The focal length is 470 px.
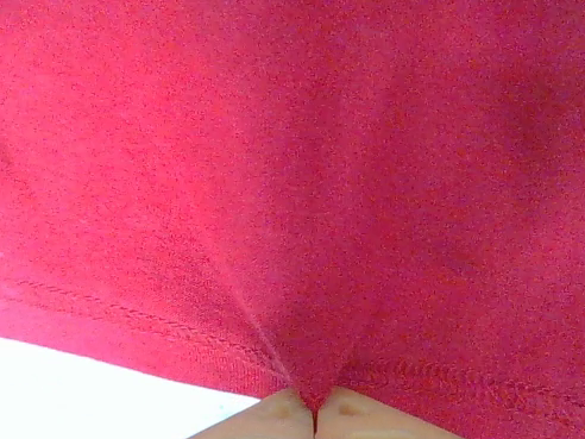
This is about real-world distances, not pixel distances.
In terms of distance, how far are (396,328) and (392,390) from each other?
0.014 metres

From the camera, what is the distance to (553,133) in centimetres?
9.6

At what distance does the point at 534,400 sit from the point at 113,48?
12.2cm

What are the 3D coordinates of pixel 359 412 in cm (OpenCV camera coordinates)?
(1.1, 3.3, 7.8)

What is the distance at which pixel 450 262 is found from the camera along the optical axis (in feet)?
0.337

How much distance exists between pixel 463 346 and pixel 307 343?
3.6 cm

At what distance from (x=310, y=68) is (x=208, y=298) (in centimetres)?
5.6

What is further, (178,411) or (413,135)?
(178,411)

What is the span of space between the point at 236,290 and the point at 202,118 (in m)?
0.039

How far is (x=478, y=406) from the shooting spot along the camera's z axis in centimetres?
10.2

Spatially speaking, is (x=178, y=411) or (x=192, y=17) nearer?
(x=192, y=17)

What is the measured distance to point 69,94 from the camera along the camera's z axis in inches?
4.21

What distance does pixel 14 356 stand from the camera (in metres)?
0.125

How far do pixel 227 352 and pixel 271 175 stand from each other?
0.141 ft

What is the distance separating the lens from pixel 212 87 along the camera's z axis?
0.101m

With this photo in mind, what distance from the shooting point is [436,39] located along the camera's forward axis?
0.095 metres

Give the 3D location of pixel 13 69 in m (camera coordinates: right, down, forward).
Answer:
(-0.063, -0.034, 0.106)

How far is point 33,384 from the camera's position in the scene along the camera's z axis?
0.126 meters

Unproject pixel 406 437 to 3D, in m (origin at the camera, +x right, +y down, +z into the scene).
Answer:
(0.017, 0.033, 0.069)

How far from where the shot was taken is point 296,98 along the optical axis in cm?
9.8

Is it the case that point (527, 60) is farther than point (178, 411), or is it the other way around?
point (178, 411)
